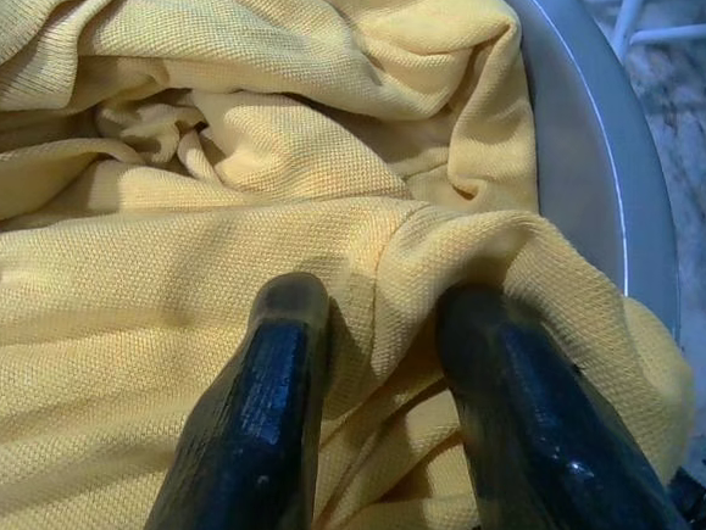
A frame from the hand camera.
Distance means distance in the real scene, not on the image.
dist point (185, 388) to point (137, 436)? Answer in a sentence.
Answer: Point (185, 388) and point (137, 436) are 0.012 meters apart.
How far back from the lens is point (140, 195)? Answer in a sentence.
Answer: Relative to the camera, point (140, 195) sits at a depth of 0.134 meters.
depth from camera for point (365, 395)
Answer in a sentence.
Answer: In camera coordinates, point (365, 395) has a depth of 0.096 meters.
